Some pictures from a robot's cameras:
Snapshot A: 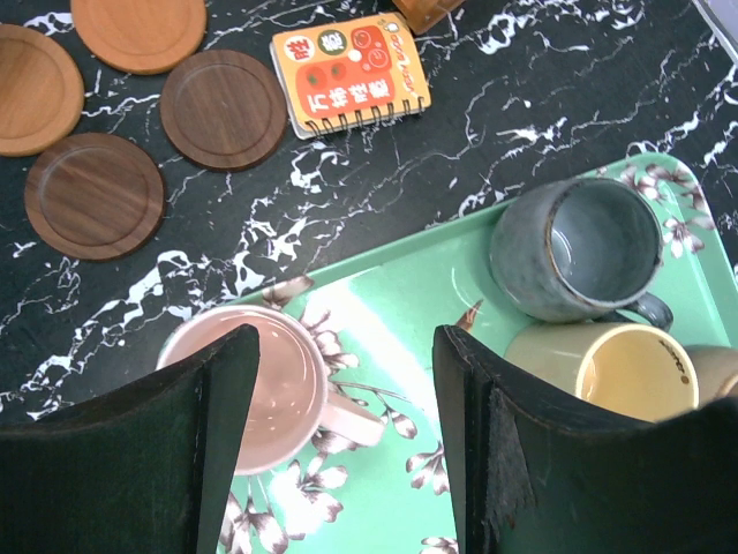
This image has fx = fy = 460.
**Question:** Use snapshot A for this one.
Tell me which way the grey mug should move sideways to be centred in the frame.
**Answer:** left

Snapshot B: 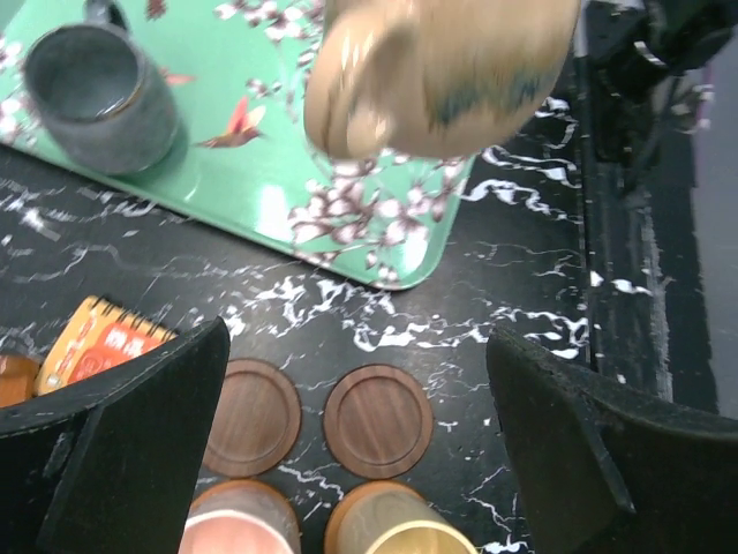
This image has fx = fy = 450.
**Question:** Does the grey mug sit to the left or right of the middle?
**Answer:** left

